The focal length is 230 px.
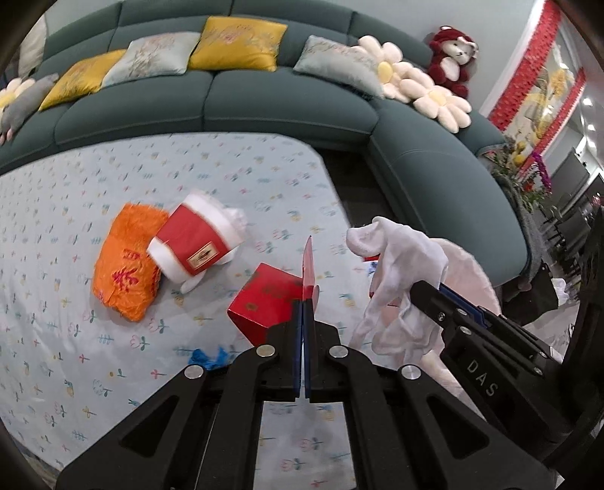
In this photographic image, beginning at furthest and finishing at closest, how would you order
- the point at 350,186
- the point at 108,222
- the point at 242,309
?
the point at 350,186 → the point at 108,222 → the point at 242,309

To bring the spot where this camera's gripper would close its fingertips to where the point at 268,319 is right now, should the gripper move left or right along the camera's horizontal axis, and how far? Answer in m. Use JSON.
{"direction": "left", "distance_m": 0.020}

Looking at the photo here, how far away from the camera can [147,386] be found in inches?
6.13

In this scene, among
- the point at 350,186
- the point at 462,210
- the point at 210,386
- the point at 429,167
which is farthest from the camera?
the point at 350,186

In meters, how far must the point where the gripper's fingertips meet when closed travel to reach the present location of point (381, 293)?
0.056

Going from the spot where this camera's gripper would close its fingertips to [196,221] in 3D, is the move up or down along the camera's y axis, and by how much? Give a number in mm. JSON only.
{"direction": "up", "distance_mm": 57}

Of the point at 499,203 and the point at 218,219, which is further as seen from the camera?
the point at 499,203

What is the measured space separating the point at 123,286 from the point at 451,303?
0.921 feet

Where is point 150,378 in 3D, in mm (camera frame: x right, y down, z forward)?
(-148, 130, 162)

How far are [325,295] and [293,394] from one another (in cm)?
20.2

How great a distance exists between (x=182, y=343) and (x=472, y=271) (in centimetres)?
46.2

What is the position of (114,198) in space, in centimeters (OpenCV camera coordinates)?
(-28.3, -6.9, 26.0)

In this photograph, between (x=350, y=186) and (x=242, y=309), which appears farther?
(x=350, y=186)

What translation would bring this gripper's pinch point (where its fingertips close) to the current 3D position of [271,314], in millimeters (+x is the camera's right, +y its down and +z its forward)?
(-19, 8, 5)

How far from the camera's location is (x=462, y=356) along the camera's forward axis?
0.244 feet

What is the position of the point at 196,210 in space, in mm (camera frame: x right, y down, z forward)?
(-107, -35, 216)

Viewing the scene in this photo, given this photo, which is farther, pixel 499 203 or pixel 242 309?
pixel 499 203

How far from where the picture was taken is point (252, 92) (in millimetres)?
688

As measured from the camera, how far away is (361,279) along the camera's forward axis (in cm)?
28.9

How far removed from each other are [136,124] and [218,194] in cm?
63.1

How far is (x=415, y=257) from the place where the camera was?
146 millimetres

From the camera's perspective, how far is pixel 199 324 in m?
0.210

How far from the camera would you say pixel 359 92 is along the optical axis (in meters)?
0.892

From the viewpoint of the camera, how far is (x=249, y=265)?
26.3 centimetres

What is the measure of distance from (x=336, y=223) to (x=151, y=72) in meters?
0.962

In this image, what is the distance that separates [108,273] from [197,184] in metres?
0.186

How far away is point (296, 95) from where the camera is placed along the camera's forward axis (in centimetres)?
73.8
